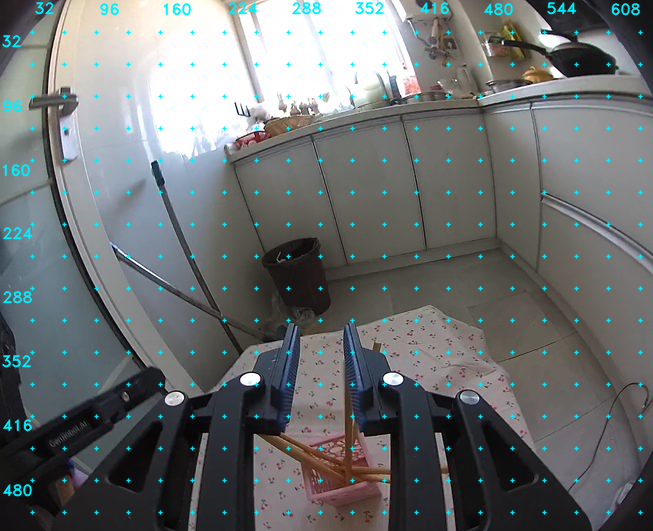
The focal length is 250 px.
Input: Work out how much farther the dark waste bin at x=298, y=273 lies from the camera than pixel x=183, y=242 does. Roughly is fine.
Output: 38 centimeters
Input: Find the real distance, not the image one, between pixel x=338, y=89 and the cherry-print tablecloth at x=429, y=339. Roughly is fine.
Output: 161 centimeters
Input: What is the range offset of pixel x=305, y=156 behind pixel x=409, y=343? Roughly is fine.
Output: 57 centimeters
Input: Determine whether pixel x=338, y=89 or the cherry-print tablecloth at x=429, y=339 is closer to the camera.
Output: the cherry-print tablecloth at x=429, y=339
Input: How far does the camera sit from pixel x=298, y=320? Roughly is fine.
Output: 101 centimeters
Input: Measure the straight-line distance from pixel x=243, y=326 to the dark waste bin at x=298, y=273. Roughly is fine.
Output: 36 centimeters
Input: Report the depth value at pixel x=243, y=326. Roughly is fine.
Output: 70 centimeters
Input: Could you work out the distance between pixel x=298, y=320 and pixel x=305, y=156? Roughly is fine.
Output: 71 centimeters
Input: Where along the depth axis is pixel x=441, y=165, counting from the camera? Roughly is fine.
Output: 97 centimeters
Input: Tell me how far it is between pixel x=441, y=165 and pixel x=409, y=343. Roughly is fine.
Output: 87 centimeters
